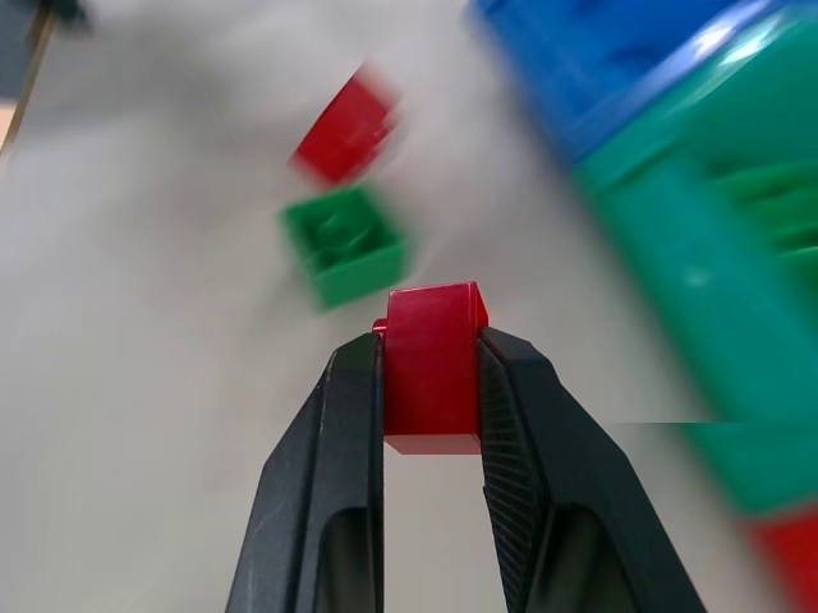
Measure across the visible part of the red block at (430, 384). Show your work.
True span ~ 3.2 cm
Edges: (430, 287), (430, 454)
Span in the image = 454 - 287 = 167 px
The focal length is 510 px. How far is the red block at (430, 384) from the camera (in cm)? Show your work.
Distance = focal length * true span / span in the image = 510 * 3.2 / 167 = 9.8 cm
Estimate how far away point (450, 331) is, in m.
0.095
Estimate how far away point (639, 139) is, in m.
0.162
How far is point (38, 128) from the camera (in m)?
0.211
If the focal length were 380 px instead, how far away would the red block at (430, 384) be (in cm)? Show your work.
Distance = focal length * true span / span in the image = 380 * 3.2 / 167 = 7.3 cm
